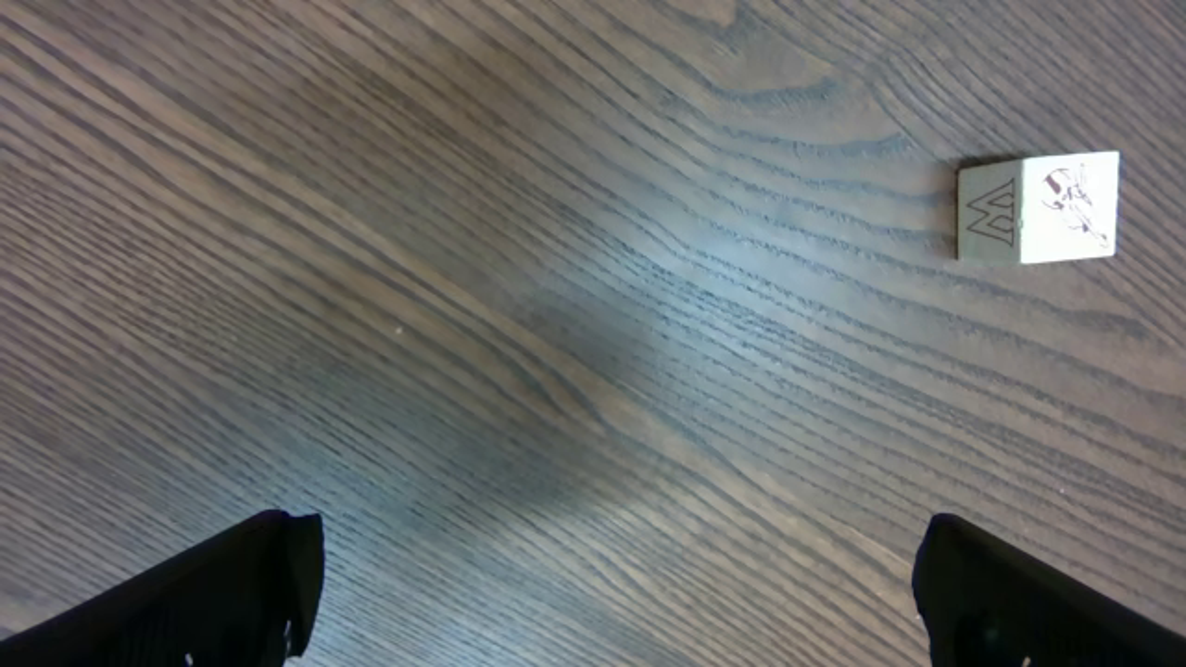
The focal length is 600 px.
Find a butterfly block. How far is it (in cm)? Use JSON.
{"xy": [1034, 202], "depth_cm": 17.5}
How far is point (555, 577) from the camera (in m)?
0.210
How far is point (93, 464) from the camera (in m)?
0.191
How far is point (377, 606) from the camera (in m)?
0.206
